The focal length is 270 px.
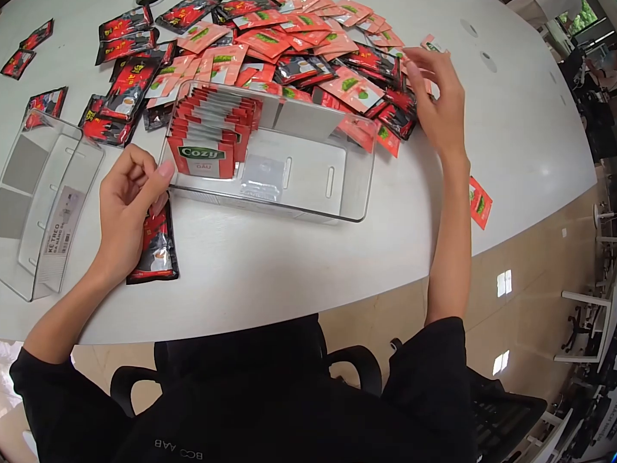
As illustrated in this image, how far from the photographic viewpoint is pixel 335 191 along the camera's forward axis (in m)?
0.329

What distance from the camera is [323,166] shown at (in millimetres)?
326

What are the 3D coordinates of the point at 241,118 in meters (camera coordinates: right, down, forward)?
(-0.064, -0.109, 0.234)

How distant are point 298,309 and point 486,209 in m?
0.371

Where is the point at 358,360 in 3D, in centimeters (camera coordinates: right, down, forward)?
(12.3, 30.7, 56.8)

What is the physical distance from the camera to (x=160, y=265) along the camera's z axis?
0.257 metres

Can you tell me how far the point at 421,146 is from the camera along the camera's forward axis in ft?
1.208

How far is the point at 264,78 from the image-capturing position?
0.287 meters

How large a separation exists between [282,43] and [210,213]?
0.250 m

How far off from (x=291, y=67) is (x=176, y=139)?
0.616ft

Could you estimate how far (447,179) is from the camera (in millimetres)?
307

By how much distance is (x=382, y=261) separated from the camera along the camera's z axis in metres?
0.342

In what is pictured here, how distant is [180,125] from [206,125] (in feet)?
0.083

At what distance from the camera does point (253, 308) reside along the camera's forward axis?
0.294m

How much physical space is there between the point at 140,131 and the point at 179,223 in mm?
133

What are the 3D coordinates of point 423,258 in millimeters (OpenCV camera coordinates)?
(171, 41, 366)

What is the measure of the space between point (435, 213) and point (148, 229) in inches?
15.38

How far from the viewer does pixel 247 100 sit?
9.10 inches
